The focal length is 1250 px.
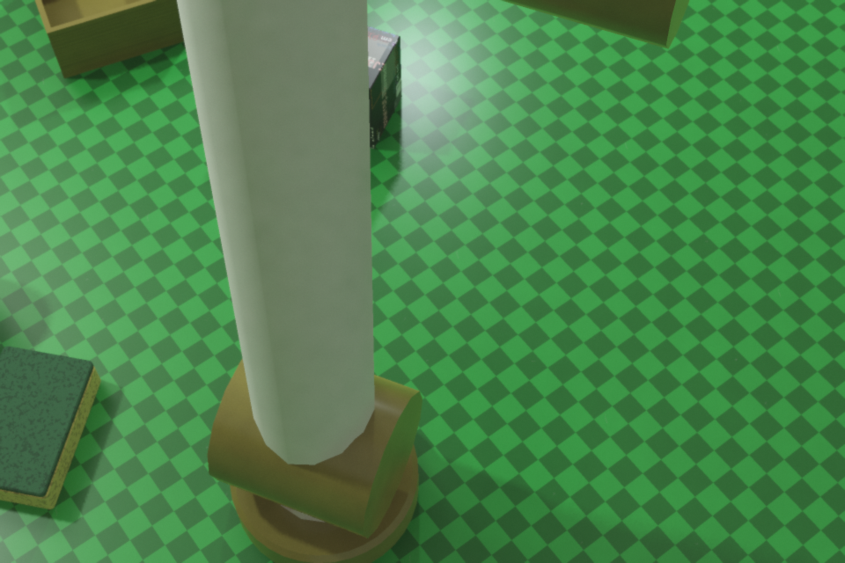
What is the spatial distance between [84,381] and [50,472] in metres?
0.074

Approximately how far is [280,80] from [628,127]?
0.631 metres

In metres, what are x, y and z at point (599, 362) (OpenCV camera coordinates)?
(0.138, 0.063, 0.970)

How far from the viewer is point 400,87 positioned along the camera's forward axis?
1.093m

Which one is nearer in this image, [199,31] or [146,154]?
[199,31]

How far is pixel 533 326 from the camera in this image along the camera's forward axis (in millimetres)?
986

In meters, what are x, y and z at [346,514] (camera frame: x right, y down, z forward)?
(-0.048, 0.148, 0.794)

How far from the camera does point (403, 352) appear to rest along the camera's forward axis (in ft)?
3.199

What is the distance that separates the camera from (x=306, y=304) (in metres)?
0.640

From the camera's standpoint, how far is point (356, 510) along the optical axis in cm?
78.7

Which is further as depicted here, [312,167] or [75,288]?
[75,288]

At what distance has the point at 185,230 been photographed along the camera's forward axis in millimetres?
1035

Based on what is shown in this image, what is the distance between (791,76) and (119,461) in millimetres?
667

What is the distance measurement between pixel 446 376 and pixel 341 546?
16.9 centimetres

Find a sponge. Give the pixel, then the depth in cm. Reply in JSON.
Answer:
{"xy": [40, 421], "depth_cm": 91.2}

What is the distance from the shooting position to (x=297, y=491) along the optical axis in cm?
79.7

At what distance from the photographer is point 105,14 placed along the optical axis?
1.080 meters

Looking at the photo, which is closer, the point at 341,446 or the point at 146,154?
the point at 341,446
